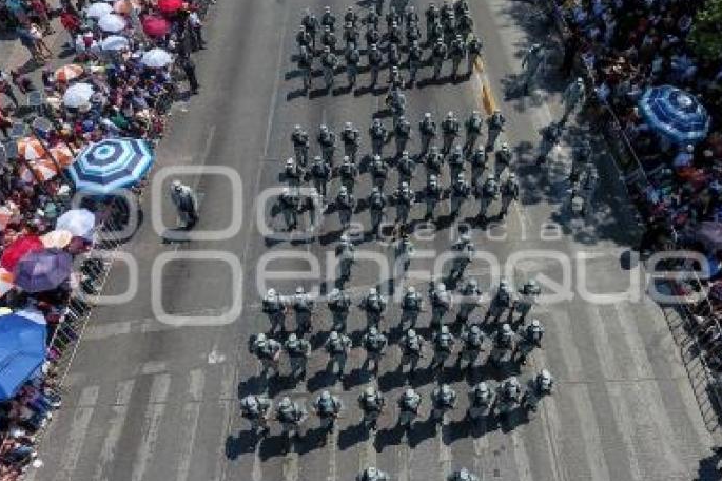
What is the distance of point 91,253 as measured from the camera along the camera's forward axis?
21.3 metres

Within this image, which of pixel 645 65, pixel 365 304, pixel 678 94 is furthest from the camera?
pixel 645 65

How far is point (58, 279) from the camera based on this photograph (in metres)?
18.5

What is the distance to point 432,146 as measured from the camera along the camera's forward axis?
2394 centimetres

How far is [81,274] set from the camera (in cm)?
2059

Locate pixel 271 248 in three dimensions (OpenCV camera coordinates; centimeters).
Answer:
(-298, 26, 2154)

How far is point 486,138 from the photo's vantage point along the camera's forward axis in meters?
24.5

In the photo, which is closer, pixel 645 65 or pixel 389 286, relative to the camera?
pixel 389 286

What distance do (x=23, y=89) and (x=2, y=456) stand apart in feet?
54.6

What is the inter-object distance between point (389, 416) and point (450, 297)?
3.74 m

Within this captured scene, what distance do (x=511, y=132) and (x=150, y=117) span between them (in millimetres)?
14133

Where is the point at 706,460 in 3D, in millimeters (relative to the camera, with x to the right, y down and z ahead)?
(8648, 5499, 16040)

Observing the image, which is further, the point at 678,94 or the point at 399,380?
the point at 678,94

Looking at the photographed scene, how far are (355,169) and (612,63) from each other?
11.6 meters

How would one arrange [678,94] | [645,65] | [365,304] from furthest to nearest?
[645,65]
[678,94]
[365,304]

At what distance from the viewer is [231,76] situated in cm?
2844

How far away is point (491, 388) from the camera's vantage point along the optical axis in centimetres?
1734

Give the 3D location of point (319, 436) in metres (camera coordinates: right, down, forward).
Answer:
(-1.08, 5.12, 16.91)

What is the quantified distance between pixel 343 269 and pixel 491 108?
32.5 ft

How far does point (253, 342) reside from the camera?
16.8 meters

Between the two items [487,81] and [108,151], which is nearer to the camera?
[108,151]

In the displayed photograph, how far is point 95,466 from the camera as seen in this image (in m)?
16.9

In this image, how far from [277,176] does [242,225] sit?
256cm
